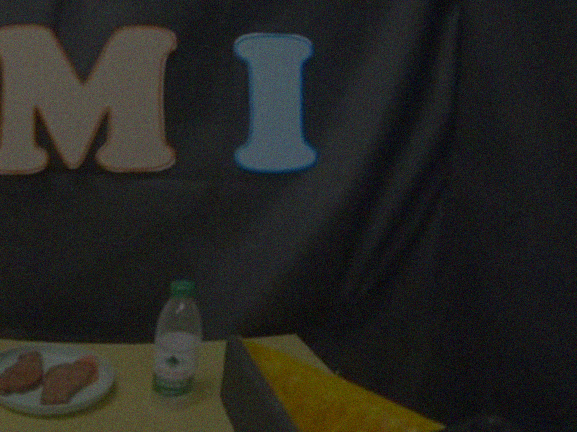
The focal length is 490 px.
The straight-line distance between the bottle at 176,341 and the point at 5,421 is 27.3 cm.
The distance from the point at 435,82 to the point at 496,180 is 27.5 cm.
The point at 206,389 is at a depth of 71.2 cm.
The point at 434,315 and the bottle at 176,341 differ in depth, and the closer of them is the bottle at 176,341.
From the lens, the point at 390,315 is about 109.6 cm away.
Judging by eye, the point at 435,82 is 103.1 cm from the camera.
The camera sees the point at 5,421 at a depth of 54.1 cm.
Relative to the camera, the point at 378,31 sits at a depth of 98.9 cm.
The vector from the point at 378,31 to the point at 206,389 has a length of 85.6 cm.
